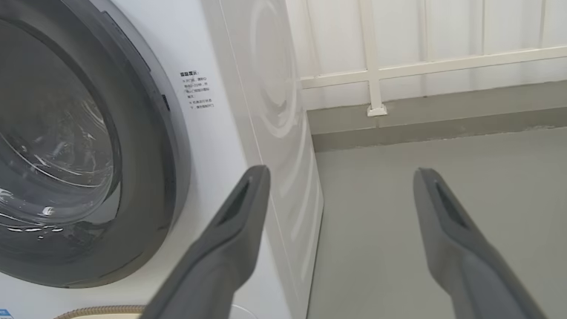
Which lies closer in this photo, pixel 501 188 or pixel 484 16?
pixel 501 188

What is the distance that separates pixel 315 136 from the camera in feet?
4.04

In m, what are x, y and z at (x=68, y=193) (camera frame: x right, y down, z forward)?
(-0.314, 0.049, 0.586)

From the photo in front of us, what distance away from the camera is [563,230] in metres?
0.70

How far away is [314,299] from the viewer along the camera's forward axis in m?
0.72

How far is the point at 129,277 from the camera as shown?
1.983 feet

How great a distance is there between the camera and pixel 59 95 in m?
0.51

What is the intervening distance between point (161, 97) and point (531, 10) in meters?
1.19

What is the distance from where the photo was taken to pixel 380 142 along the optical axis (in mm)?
1218

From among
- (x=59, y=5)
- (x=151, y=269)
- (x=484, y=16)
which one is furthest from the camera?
(x=484, y=16)

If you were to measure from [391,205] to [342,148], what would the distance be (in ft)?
1.24

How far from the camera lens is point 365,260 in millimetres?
774

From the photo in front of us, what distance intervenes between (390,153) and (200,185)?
80.0cm

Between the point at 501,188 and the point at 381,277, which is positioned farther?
the point at 501,188

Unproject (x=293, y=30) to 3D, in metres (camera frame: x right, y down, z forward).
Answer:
(0.033, -0.438, 1.206)

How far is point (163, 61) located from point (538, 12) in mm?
1193

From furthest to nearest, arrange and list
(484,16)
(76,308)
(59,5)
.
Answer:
(484,16) → (76,308) → (59,5)

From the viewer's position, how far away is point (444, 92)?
4.196 ft

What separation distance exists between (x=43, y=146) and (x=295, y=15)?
85.9 centimetres

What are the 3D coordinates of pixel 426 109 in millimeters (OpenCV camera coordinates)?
(503, -173, 1229)

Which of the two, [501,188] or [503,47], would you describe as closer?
[501,188]

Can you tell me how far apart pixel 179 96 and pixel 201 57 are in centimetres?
5.7

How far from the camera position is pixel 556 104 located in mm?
1045
